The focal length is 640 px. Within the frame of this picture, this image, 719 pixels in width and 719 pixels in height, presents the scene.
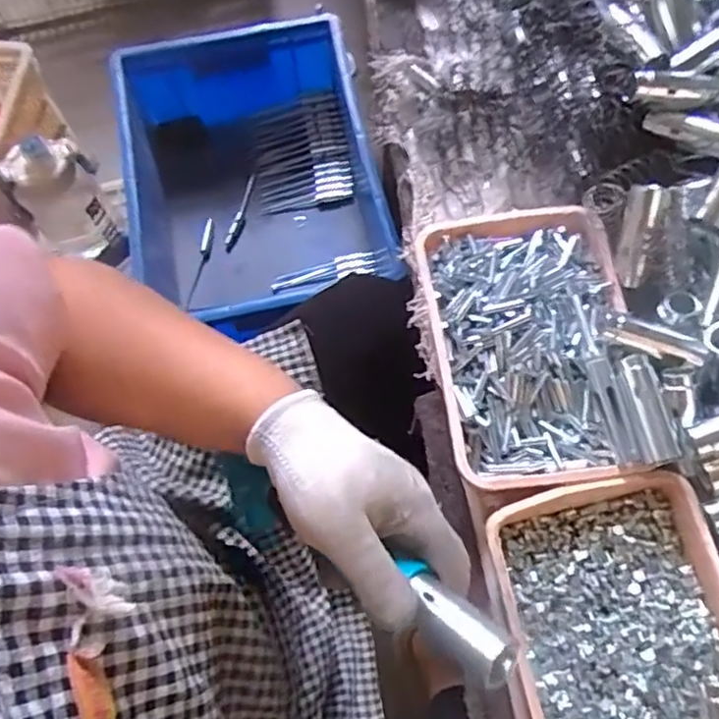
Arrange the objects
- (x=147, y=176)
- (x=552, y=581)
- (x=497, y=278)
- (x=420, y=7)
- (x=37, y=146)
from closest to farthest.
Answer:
(x=552, y=581) → (x=497, y=278) → (x=420, y=7) → (x=37, y=146) → (x=147, y=176)

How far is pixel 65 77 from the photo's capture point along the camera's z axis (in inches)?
51.48

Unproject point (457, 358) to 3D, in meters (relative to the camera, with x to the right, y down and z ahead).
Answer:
(0.069, -0.001, 0.446)

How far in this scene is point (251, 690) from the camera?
0.38m

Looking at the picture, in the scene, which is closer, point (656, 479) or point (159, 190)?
point (656, 479)

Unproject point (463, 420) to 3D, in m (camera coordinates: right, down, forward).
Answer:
(0.071, 0.042, 0.431)

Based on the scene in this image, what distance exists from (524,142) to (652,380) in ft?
0.77

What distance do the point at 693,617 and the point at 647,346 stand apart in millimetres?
174

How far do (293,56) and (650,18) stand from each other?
1.724ft

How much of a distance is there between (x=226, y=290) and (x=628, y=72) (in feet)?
1.82

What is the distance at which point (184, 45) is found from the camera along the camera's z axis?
32.37 inches

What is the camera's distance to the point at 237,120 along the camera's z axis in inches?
37.54

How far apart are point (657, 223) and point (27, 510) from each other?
16.05 inches

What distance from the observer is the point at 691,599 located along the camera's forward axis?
0.40 metres

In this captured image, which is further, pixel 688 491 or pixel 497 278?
pixel 497 278

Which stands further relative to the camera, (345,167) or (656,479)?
(345,167)

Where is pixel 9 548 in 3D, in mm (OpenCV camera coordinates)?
(-130, 70, 241)

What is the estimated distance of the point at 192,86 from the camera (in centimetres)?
89.1

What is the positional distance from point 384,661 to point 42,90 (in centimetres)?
103.4

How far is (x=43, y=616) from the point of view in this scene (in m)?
0.24

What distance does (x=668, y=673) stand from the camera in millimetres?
389

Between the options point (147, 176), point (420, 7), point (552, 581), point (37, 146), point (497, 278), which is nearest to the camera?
point (552, 581)

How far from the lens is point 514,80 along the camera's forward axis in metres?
0.54
